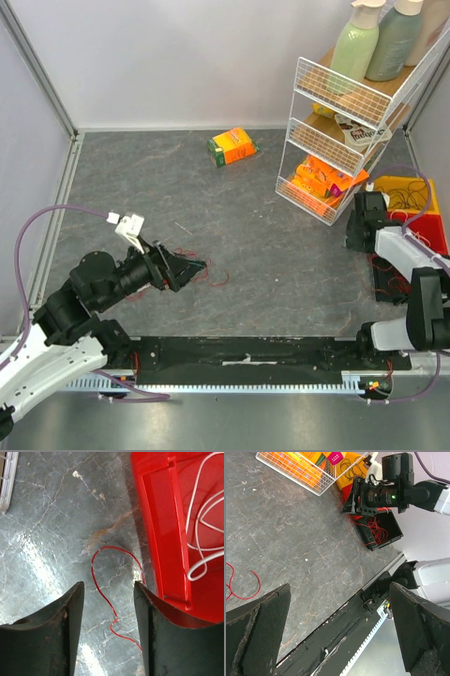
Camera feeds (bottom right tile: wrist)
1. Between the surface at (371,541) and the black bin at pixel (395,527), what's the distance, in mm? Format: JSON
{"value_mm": 163}
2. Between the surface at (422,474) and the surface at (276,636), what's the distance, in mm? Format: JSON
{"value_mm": 776}
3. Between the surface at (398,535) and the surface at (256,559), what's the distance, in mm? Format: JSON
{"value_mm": 537}
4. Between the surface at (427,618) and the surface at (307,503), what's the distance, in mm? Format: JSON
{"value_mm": 510}
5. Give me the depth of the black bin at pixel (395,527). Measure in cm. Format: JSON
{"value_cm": 72}
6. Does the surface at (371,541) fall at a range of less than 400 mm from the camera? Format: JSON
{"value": false}
